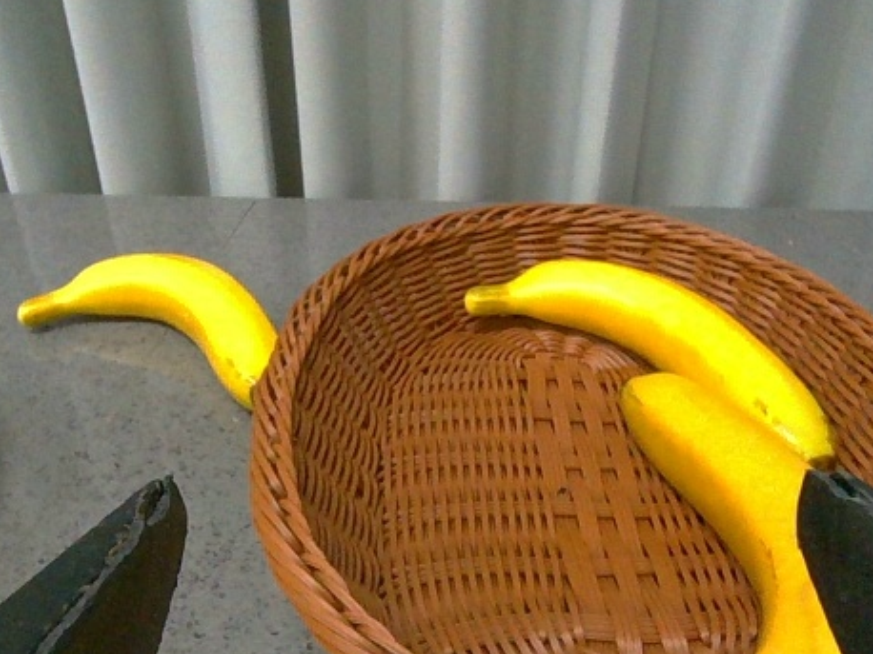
My camera shows the basket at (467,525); should I move up or down in this frame to point straight at it?
down
Are my fingertips within 6 inches of the yellow banana at (628,306)? Return a boolean.
false
How far forward of the tool tip is the basket, along the tool axis? (in inches) Round it. Don't use digits.
six inches
Lateral offset direction of the basket relative to the TCP: left or right?
right
